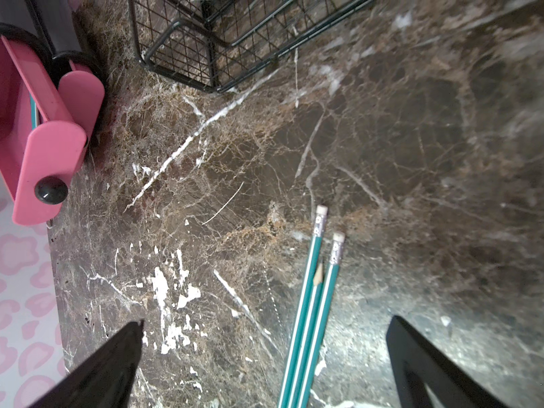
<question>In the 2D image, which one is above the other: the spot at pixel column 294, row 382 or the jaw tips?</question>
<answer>In the 2D image, the jaw tips are above the spot at pixel column 294, row 382.</answer>
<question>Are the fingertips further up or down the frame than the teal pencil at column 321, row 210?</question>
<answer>In the frame, the fingertips appear further down.</answer>
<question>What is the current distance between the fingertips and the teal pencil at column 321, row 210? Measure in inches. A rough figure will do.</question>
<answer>Close to 3 inches.</answer>
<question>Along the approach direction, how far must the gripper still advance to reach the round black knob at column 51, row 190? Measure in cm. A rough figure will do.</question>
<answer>18 centimeters along the approach axis.</answer>
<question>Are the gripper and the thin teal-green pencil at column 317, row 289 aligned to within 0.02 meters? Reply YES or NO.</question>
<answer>NO</answer>
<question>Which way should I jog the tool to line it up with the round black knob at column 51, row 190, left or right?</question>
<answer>Looks like left.</answer>
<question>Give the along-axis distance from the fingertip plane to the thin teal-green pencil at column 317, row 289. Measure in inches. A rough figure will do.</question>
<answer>2 inches.</answer>
